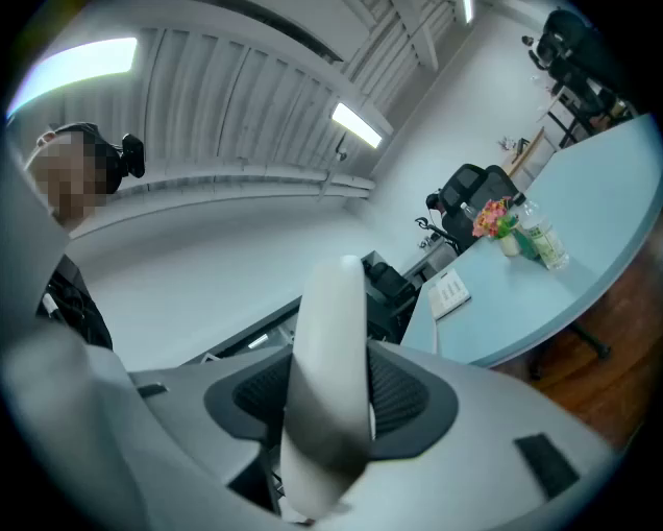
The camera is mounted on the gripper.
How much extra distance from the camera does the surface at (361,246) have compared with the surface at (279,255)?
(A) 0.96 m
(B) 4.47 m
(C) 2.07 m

A

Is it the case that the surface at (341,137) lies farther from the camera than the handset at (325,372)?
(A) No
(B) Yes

B

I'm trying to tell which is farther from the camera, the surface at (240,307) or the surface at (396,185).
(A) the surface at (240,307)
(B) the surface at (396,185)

B

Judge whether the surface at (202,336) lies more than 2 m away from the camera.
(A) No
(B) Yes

A

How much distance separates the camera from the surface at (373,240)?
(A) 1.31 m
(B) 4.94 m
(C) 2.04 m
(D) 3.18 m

D

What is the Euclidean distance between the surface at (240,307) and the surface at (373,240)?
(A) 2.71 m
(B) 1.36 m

A

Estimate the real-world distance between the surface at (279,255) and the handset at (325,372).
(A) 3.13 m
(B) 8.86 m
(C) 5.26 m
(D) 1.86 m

D

